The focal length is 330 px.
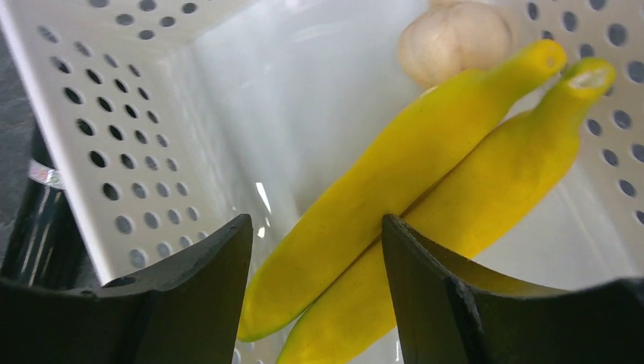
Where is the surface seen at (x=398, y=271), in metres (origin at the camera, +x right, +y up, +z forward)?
(0.028, -0.032, 0.117)

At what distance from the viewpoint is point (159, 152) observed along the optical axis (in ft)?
0.562

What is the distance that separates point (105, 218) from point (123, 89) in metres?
0.079

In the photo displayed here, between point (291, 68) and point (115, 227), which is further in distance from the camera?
point (291, 68)

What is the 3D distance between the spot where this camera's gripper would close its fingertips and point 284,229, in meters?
0.045

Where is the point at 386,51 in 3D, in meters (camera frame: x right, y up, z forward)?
(0.037, 0.072, 0.180)

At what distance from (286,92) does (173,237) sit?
3.91 inches

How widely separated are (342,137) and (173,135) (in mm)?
97

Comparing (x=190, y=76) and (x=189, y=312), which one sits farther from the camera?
(x=190, y=76)

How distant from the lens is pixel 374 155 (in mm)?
140

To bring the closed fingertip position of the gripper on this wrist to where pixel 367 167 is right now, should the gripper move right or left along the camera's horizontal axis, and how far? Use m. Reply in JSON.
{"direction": "right", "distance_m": 0.021}

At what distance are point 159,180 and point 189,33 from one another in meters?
0.094

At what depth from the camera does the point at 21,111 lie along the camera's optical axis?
227 mm

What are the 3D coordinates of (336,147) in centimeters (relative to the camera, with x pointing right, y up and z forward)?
(0.9, 2.0, 18.4)

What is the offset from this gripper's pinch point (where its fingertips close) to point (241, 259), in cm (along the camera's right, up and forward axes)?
(-2.9, -1.3, -2.3)

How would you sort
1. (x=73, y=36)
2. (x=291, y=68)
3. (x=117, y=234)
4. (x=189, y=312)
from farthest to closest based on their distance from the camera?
(x=291, y=68) > (x=73, y=36) > (x=117, y=234) > (x=189, y=312)

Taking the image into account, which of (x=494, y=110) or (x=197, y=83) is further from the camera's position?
(x=197, y=83)

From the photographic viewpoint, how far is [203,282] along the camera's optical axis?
0.280ft

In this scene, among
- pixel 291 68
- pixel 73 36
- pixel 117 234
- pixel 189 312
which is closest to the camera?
pixel 189 312

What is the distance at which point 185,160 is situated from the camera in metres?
0.188

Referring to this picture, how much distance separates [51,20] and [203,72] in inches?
2.92

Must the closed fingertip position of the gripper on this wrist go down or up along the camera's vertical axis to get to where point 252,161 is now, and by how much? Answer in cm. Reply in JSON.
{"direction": "up", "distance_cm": 2.9}

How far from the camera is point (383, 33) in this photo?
181 mm

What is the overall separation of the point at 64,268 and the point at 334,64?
0.204 m

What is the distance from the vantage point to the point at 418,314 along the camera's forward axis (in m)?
0.094

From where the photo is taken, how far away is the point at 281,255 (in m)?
0.143

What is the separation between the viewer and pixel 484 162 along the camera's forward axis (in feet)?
0.435
